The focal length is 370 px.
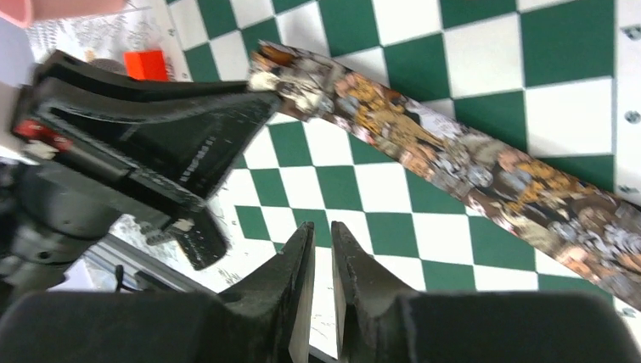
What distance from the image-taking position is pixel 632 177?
176mm

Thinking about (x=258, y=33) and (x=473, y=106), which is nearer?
(x=473, y=106)

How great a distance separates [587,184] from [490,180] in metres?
0.045

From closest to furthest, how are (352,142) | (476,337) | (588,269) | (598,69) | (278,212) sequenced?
(476,337), (598,69), (588,269), (352,142), (278,212)

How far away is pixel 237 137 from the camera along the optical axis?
227mm

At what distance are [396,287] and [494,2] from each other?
0.166 metres

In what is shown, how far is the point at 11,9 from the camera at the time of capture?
30.7 cm

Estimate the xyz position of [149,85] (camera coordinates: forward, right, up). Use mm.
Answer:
(215, -100, 56)

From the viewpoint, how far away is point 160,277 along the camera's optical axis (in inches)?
21.07

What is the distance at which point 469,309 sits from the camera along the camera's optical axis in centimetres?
3.2

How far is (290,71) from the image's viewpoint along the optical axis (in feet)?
0.728

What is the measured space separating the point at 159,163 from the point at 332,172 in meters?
0.124

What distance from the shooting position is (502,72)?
0.191 m

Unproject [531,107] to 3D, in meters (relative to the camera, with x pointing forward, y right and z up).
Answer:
(0.189, 0.110, 0.039)

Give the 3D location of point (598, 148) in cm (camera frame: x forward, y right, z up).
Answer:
(17.9, 13.8, 1.6)

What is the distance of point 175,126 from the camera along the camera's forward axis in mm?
202

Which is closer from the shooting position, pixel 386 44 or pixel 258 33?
pixel 386 44

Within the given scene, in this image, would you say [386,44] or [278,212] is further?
[278,212]

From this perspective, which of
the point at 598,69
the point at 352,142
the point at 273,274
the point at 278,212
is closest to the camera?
the point at 273,274

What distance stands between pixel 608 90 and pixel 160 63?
336 millimetres

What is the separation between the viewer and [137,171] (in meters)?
0.193

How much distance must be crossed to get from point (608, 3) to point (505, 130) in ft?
0.228

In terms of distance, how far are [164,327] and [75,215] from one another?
20.3 centimetres
